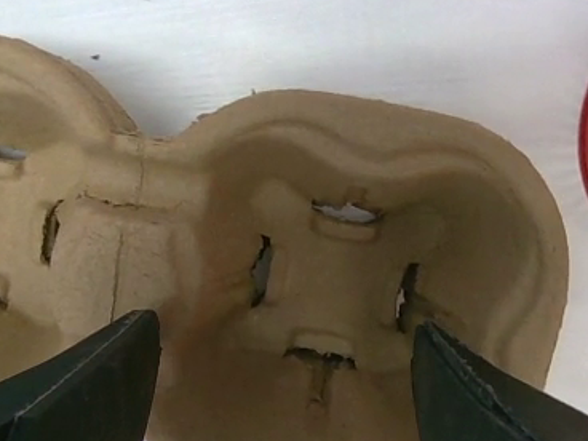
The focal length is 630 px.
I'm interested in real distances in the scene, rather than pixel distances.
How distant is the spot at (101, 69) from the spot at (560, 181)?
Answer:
Somewhere around 16.0 cm.
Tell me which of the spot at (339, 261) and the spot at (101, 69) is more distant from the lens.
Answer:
The farther one is the spot at (101, 69).
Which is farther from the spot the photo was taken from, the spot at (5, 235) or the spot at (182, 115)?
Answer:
The spot at (182, 115) is farther.
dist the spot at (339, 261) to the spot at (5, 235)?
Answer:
roughly 9.6 cm
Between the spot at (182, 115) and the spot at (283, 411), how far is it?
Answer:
Approximately 10.5 cm.
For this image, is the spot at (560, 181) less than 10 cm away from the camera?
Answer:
nope
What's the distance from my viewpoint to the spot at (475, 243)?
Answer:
Looks like 16.6 cm.
